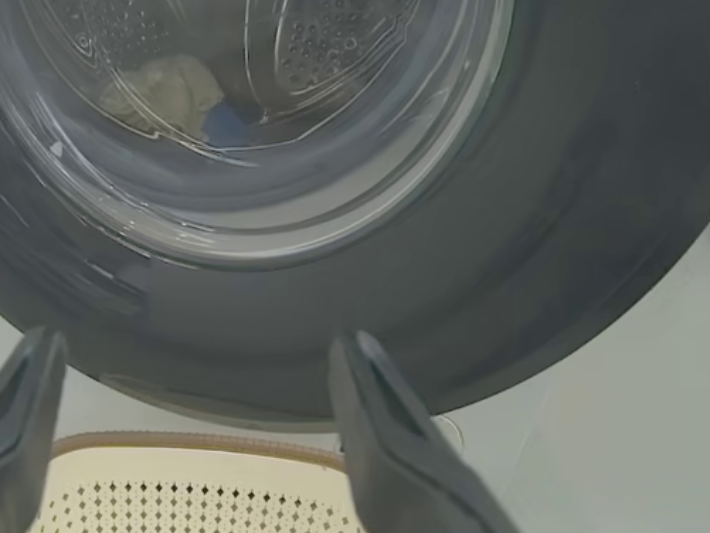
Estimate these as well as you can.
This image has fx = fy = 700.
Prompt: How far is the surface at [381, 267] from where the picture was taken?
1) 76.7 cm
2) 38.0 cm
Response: 2)

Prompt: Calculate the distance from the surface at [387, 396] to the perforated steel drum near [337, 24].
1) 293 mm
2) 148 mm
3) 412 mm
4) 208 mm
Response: 3)

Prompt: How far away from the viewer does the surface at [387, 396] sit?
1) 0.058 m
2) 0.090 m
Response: 2)

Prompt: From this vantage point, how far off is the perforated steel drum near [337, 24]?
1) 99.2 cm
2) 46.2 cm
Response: 2)

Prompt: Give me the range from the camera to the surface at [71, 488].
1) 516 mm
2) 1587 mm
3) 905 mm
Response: 1)

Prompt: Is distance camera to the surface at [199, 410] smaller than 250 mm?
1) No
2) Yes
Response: 1)

